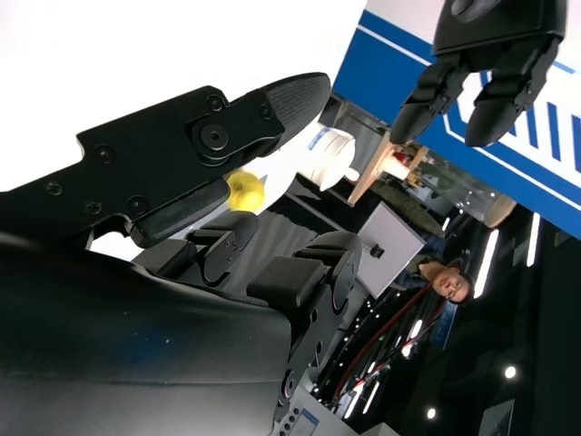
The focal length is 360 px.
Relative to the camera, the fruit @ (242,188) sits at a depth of 500 mm.
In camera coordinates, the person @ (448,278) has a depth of 1942 mm.
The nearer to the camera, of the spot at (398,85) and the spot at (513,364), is the spot at (398,85).
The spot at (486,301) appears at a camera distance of 4649 mm.
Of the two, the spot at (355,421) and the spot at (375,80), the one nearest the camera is the spot at (375,80).
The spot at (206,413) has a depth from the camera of 71 mm.
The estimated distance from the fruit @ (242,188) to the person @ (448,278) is 1747 mm.
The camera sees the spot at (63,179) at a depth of 67 mm.
